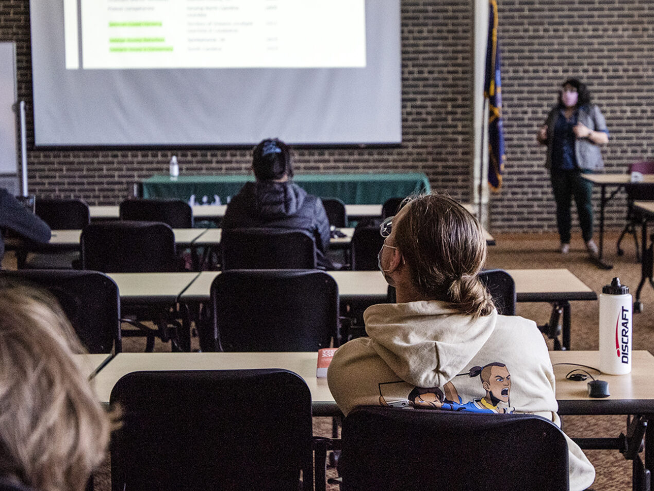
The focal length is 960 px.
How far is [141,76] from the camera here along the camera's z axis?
30.3 feet

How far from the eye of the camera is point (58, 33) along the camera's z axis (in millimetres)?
9221

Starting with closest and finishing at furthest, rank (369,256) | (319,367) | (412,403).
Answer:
(412,403) < (319,367) < (369,256)

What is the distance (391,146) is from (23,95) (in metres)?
3.63

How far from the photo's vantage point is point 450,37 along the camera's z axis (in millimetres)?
9338

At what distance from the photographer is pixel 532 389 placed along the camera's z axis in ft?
6.12

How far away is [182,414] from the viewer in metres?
1.99

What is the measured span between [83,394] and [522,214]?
359 inches

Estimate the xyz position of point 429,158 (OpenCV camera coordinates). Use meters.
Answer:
(1.03, -0.86, 9.47)

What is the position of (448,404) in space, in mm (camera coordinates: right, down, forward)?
(227, 295, 1785)

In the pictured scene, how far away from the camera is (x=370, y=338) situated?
1.91 m

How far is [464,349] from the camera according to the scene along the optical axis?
1803 millimetres

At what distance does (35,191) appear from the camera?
9540 mm

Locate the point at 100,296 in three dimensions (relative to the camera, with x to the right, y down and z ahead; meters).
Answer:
(-0.79, 0.18, 3.38)

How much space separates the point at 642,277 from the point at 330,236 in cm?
262

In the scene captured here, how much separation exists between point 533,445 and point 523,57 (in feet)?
26.9

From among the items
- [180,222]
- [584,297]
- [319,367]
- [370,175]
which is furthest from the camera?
[370,175]

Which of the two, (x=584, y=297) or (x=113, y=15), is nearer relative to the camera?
(x=584, y=297)

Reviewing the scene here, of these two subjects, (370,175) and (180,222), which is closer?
(180,222)

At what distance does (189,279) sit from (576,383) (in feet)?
6.31

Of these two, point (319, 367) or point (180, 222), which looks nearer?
point (319, 367)

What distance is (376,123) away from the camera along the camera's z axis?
368 inches

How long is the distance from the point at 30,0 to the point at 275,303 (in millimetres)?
6958
